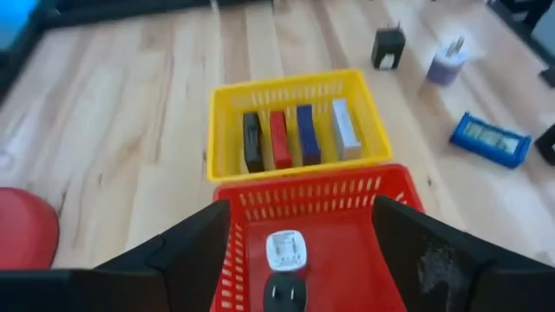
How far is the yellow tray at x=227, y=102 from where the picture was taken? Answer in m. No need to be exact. 0.30 m
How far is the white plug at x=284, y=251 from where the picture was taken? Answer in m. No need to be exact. 0.21 m
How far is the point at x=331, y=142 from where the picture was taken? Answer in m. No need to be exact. 0.30 m
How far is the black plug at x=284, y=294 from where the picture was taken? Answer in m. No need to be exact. 0.20 m
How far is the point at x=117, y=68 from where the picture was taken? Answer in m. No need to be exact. 0.42 m
